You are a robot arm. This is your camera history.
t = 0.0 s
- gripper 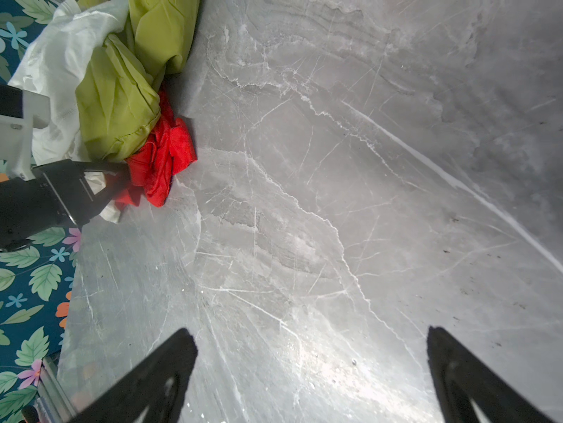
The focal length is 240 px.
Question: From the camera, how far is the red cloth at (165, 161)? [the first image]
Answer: 350 mm.

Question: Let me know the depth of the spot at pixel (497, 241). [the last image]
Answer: 143 mm.

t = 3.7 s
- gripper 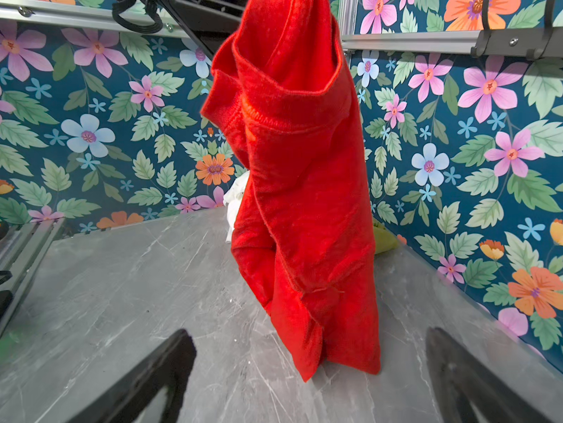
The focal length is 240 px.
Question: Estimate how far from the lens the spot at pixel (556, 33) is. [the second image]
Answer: 244 mm.

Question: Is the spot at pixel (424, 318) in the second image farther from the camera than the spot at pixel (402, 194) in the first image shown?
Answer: Yes.

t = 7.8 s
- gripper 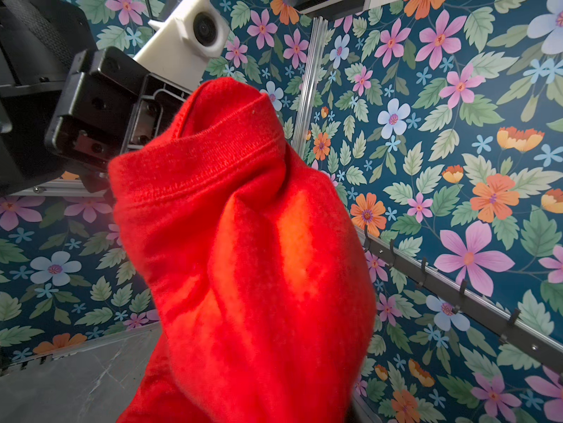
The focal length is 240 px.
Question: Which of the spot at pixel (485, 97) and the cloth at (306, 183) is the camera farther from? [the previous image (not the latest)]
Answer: The spot at pixel (485, 97).

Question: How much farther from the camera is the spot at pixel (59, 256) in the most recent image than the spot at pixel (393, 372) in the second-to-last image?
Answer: 320 mm.

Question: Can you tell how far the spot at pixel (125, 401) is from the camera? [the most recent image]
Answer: 577 mm.

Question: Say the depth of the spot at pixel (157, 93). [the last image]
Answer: 166 mm.

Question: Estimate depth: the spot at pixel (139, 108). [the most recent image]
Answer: 166 mm.

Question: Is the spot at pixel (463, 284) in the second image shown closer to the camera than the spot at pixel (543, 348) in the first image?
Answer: No.

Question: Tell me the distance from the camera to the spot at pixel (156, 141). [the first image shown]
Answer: 349 mm.

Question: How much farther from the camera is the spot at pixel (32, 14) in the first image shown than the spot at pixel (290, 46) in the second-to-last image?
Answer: 393 mm.

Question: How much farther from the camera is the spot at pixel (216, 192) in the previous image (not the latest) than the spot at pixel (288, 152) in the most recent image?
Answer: 621 mm.

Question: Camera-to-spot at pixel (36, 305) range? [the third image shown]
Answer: 661 mm.

